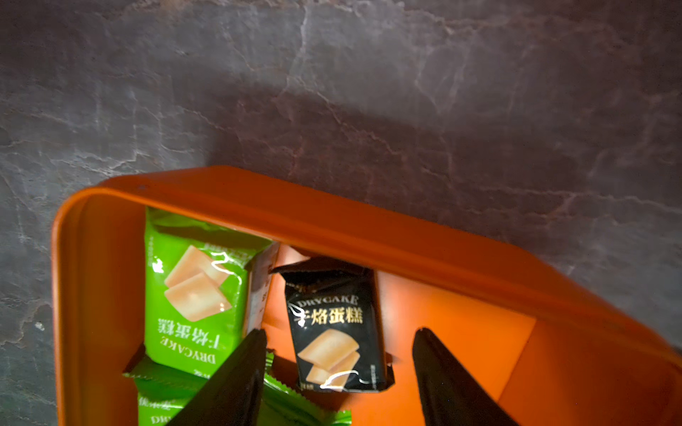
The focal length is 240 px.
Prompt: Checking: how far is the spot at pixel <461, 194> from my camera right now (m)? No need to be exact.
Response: Roughly 0.11 m

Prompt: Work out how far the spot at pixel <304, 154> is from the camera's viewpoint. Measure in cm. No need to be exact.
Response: Roughly 12 cm

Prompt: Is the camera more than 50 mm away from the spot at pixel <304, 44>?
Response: Yes

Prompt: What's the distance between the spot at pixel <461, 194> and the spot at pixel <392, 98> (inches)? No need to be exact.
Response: Roughly 2 in

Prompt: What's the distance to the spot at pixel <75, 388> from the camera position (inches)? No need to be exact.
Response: Roughly 4 in

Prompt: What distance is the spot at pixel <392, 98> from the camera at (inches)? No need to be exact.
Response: Roughly 4 in

